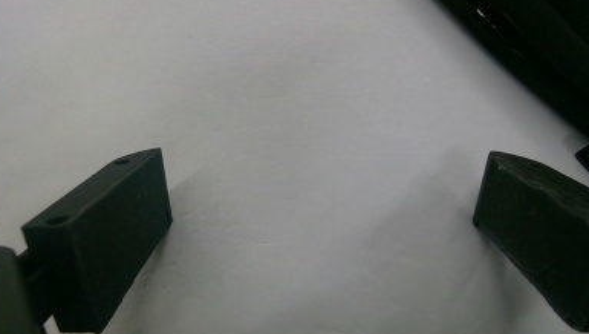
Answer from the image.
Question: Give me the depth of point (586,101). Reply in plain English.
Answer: Roughly 0.111 m.

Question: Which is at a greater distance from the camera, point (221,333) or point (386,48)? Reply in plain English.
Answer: Point (386,48) is the more distant one.

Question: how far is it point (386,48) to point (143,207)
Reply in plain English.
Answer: They're about 0.104 m apart.

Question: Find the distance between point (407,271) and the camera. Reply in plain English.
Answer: Roughly 0.093 m from the viewpoint.

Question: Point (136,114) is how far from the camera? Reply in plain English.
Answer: Its depth is about 0.115 m.

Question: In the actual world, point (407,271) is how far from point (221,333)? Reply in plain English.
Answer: They're about 0.054 m apart.

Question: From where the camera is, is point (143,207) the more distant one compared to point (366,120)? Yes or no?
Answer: no

